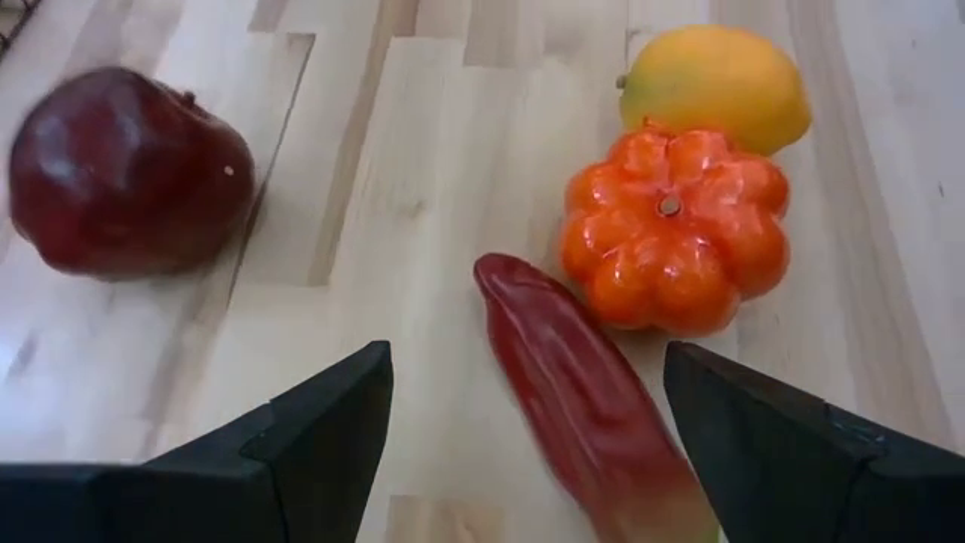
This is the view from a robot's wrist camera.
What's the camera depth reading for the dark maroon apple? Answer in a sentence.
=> In this image, the depth of the dark maroon apple is roughly 17.1 cm.
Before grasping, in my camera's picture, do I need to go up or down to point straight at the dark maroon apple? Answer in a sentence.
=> For the fingers to point right at the dark maroon apple, the wrist-cam view says move up.
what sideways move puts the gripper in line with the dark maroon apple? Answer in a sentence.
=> Measured left/right from the fingertips, the dark maroon apple sits 13.6 cm left.
